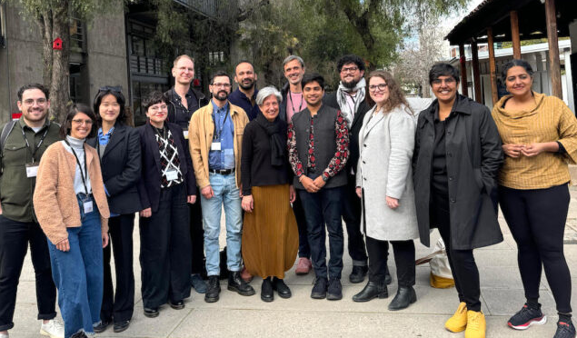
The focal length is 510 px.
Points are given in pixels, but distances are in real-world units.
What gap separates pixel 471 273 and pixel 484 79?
61.2ft

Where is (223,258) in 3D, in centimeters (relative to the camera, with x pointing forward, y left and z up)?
(496, 64, -88)

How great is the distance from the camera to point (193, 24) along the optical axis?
20818 mm

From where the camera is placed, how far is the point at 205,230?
4502mm

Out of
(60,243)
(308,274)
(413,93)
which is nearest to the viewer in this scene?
(60,243)

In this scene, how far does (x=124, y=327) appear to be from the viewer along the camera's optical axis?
3.80 m

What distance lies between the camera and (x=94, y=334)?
3.69m

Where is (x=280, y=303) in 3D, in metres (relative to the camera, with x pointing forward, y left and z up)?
(4.27, 0.07, -1.14)

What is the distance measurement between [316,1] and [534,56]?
12385 millimetres

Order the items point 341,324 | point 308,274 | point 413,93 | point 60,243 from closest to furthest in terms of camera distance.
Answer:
point 60,243 → point 341,324 → point 308,274 → point 413,93

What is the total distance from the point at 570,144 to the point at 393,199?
48.4 inches

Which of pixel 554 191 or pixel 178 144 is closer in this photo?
pixel 554 191

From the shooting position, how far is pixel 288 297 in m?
4.37

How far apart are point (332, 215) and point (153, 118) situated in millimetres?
1699

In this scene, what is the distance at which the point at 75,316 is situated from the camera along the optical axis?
3263 millimetres

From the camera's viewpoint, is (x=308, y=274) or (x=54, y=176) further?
(x=308, y=274)

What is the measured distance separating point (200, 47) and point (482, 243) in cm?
1940

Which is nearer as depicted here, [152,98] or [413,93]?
[152,98]

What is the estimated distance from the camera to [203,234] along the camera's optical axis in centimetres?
475

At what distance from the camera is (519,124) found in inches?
132

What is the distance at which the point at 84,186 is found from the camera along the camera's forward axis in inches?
133

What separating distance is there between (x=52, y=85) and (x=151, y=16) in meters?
9.95

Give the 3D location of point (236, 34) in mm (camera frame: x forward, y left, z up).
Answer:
(21570, 2209, 5710)
